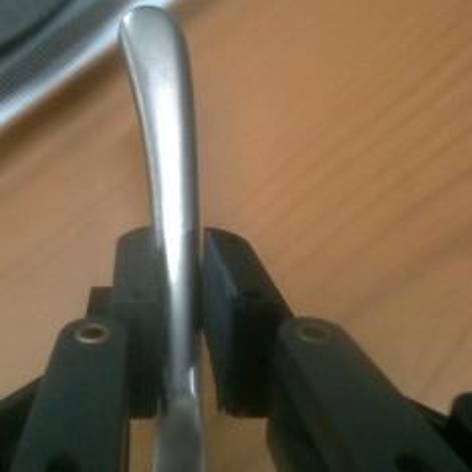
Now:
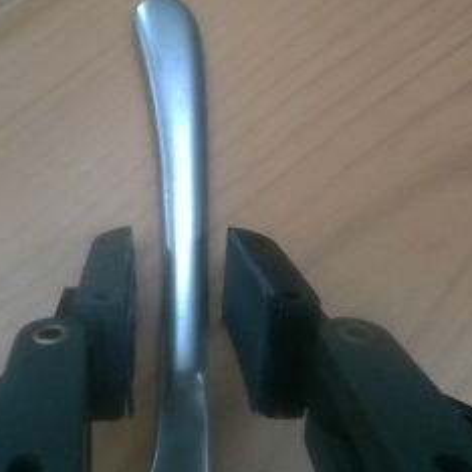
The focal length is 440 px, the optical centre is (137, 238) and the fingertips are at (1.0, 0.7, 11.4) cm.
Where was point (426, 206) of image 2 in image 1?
[433, 277]
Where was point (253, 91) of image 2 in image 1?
[284, 182]
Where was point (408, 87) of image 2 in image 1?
[415, 176]
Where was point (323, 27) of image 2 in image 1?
[341, 125]
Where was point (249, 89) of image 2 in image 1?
[281, 181]
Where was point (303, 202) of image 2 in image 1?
[330, 275]
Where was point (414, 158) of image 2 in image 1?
[422, 236]
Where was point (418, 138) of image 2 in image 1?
[424, 219]
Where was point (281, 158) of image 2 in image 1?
[309, 238]
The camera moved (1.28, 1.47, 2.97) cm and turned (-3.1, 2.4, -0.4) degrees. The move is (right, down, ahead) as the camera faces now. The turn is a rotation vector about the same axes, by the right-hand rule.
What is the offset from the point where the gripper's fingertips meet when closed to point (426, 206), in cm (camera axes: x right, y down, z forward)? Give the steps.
In image 1: (433, 277)
Lens distortion: small
Corrected for the turn = (433, 277) rotated by (3.1, -2.4, 0.4) degrees = (406, 254)
Parallax in y = 254 - 206 = 48 px
Pixels from centre = 254 - 238 = 16 px
Depth = (focal length * move down - pixels from centre * move ahead) / parallax = (440 * 1.47 - 16 * 2.97) / 48 = (646.8 - 47.52) / 48 = 599.28 / 48 = 12.5 cm
Right of the camera = (x - centre x) * depth / focal length = (426 - 137) * 12.5 / 440 = 8.2 cm
Down from the camera = (y - centre y) * depth / focal length = (206 - 238) * 12.5 / 440 = -0.9 cm
Offset = (right, down, depth) - fingertips = (8.2, -0.9, 12.5) - (1.0, 0.7, 11.4) = (7.2, -1.6, 1.1) cm
Would the fingertips close on that exact spot? no
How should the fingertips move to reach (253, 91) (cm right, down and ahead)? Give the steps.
In image 1: (284, 182)
Lens distortion: small
Corrected for the turn = (284, 182) rotated by (3.1, -2.4, 0.4) degrees = (265, 159)
Parallax in y = 159 - 91 = 68 px
Pixels from centre = 159 - 238 = -79 px
Depth = (focal length * move down - pixels from centre * move ahead) / parallax = (440 * 1.47 - (-79) * 2.97) / 68 = (646.8 - (-234.63)) / 68 = 881.43 / 68 = 13.0 cm
Right of the camera = (x - centre x) * depth / focal length = (253 - 137) * 13.0 / 440 = 3.4 cm
Down from the camera = (y - centre y) * depth / focal length = (91 - 238) * 13.0 / 440 = -4.3 cm
Offset = (right, down, depth) - fingertips = (3.4, -4.3, 13.0) - (1.0, 0.7, 11.4) = (2.4, -5.0, 1.6) cm
Would the fingertips close on that exact spot? no
